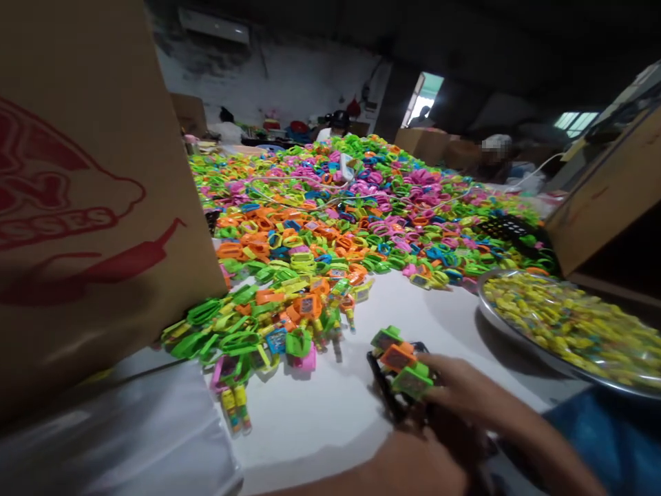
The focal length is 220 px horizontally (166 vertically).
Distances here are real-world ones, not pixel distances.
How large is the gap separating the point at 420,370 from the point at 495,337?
32.5cm

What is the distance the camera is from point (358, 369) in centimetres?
36.9

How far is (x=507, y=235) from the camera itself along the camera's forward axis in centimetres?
82.1

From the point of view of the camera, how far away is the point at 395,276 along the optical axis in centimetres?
63.8

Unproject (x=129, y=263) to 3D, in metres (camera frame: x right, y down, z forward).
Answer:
(-0.253, 0.027, 0.278)

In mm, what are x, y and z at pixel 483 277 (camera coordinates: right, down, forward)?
(398, 104, 553)

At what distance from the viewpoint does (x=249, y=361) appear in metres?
0.360

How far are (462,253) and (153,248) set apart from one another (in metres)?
0.786

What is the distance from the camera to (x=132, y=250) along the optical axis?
0.272m

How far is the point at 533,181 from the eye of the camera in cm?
273.7

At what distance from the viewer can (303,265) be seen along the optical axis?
55.4cm

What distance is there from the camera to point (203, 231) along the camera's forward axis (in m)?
0.332

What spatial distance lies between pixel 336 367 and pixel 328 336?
2.59 inches

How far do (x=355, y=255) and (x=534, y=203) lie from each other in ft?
3.813

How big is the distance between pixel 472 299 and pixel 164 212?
27.87 inches

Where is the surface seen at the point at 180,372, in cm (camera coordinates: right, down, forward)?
(-22.6, 25.0, 32.9)

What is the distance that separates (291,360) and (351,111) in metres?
7.549

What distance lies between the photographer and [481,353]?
43.2 cm
